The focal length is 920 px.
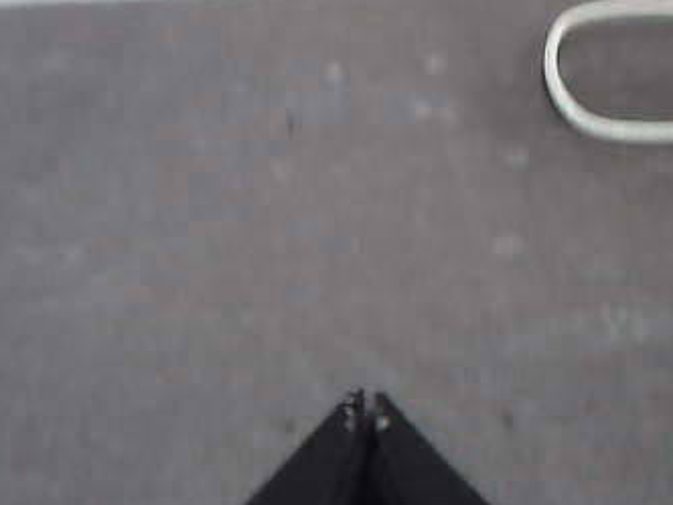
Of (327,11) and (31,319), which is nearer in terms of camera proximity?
(31,319)

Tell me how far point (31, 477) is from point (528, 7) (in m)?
0.512

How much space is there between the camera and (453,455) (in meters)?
0.297

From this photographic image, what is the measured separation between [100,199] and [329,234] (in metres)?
0.121

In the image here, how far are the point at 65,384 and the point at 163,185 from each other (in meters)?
0.152

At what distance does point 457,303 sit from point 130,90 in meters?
0.300

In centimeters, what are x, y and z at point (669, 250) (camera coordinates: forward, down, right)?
(38.9, -0.1, 14.2)

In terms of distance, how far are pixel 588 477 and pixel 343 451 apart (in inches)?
7.78

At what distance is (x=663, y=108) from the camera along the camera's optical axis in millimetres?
511

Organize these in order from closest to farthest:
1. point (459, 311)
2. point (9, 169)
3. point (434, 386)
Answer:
point (434, 386) → point (459, 311) → point (9, 169)

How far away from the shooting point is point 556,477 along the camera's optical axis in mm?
287

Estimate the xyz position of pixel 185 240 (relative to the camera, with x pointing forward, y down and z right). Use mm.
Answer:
(419, -6, -68)

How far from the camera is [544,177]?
45.1 cm

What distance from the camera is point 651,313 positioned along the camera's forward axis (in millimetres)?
354

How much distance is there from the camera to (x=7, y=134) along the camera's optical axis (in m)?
0.528

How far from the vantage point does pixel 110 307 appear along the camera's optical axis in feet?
1.242

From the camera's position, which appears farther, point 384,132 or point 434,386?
point 384,132

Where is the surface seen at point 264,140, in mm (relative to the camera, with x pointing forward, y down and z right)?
(506, -61, -40)

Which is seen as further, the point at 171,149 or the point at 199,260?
the point at 171,149

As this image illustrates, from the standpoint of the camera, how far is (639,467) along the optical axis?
0.288m

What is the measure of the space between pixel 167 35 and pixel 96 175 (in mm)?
218

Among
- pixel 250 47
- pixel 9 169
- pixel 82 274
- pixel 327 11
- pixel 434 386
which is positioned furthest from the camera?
pixel 327 11

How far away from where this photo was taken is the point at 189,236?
1.386 ft
